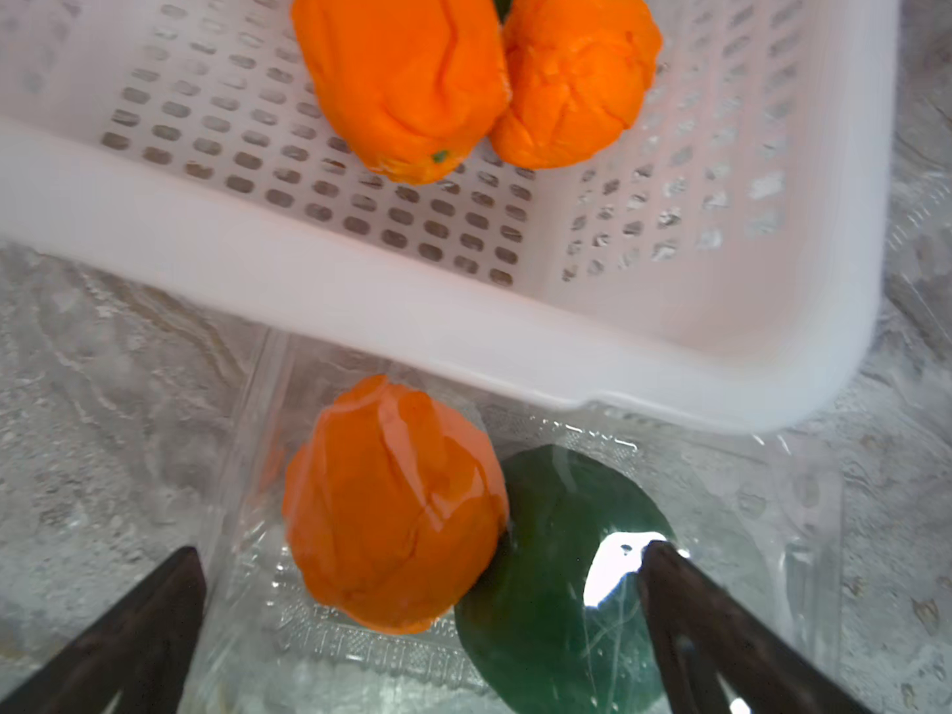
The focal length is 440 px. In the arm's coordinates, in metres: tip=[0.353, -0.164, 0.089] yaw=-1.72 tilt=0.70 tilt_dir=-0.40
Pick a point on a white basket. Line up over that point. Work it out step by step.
White basket: pixel (344, 281)
Spot straight below the gripper: (415, 548)
Offset right in the picture: about -0.019 m
Offset up in the picture: about 0.050 m
Picture right, in the arm's axes = (cos(yaw), sin(yaw)) = (cos(-1.72), sin(-1.72)) = (-0.149, -0.989)
Picture up, in the arm's axes = (-sin(yaw), cos(yaw)) = (0.989, -0.149)
Move = offset right * picture right + offset up * picture up = -0.019 * (-0.149, -0.989) + 0.050 * (0.989, -0.149) = (0.052, 0.011) m
Target = tip + move = (0.353, -0.164) + (0.052, 0.011) = (0.405, -0.153) m
Length of the move = sqrt(0.052^2 + 0.011^2) = 0.053 m
Already lined up (within 0.02 m)? 0.053 >= 0.02, so no
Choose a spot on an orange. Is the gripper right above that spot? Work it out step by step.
Orange: pixel (390, 505)
Spot straight below the gripper: (415, 548)
Offset right in the picture: about -0.005 m
Offset up in the picture: about 0.009 m
Picture right, in the arm's axes = (cos(yaw), sin(yaw)) = (cos(-1.72), sin(-1.72)) = (-0.149, -0.989)
Picture up, in the arm's axes = (-sin(yaw), cos(yaw)) = (0.989, -0.149)
Move = offset right * picture right + offset up * picture up = -0.005 * (-0.149, -0.989) + 0.009 * (0.989, -0.149) = (0.010, 0.004) m
Target = tip + move = (0.353, -0.164) + (0.010, 0.004) = (0.363, -0.160) m
Length of the move = sqrt(0.010^2 + 0.004^2) = 0.011 m
Lined up (within 0.02 m)? 0.011 < 0.02, so yes
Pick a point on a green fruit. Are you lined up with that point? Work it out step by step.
Green fruit: pixel (561, 574)
Spot straight below the gripper: (415, 548)
Offset right in the picture: about 0.038 m
Offset up in the picture: about -0.008 m
Picture right, in the arm's axes = (cos(yaw), sin(yaw)) = (cos(-1.72), sin(-1.72)) = (-0.149, -0.989)
Picture up, in the arm's axes = (-sin(yaw), cos(yaw)) = (0.989, -0.149)
Move = offset right * picture right + offset up * picture up = 0.038 * (-0.149, -0.989) + (-0.008) * (0.989, -0.149) = (-0.014, -0.036) m
Target = tip + move = (0.353, -0.164) + (-0.014, -0.036) = (0.339, -0.200) m
Length of the move = sqrt((-0.014)^2 + (-0.036)^2) = 0.039 m
Lined up (within 0.02 m)? 0.039 >= 0.02, so no
